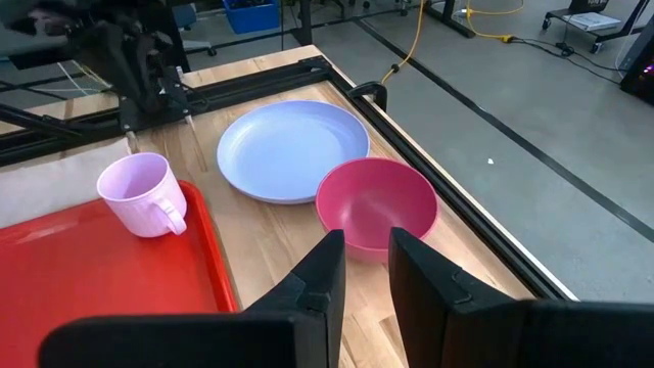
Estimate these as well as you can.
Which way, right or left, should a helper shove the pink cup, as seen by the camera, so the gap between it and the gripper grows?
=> Left
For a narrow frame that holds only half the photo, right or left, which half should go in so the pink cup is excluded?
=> Right
